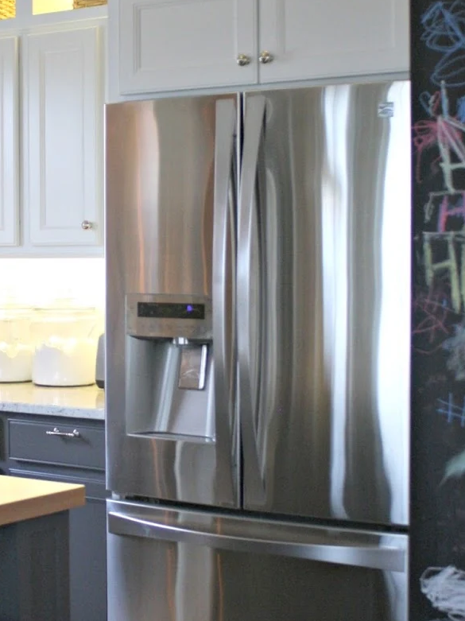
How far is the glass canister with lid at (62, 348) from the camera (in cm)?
435.2
